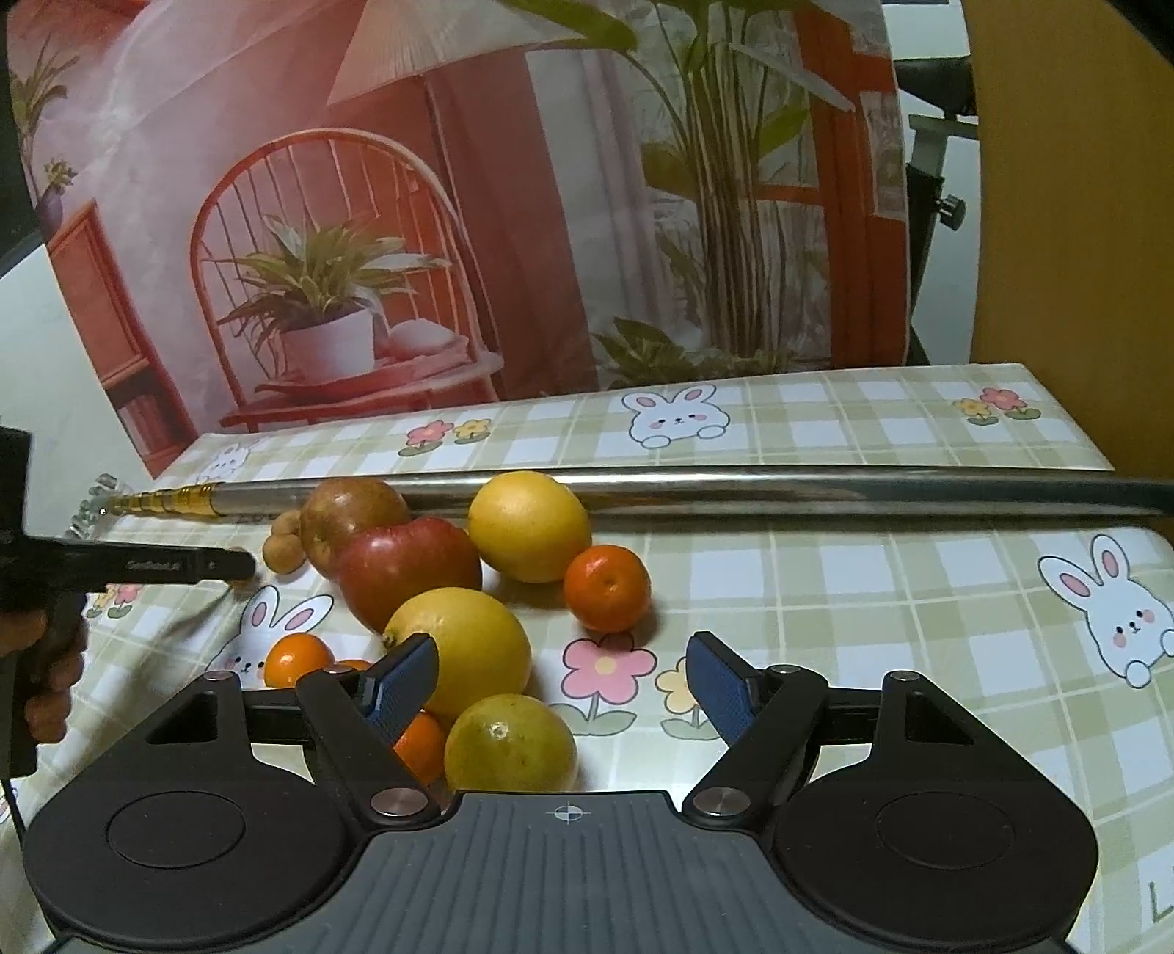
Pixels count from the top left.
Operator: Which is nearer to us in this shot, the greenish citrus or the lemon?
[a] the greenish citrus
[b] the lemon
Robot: [a]
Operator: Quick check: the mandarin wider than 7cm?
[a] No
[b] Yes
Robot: [a]
